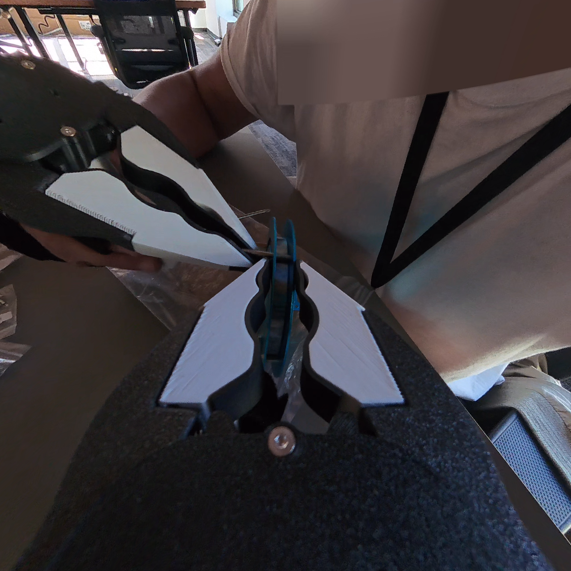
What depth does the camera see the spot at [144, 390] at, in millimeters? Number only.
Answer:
66
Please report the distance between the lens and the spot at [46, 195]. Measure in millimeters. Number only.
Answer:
108
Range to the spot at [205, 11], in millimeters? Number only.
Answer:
4226
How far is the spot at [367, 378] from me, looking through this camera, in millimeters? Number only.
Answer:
69
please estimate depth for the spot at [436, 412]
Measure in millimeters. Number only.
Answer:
61
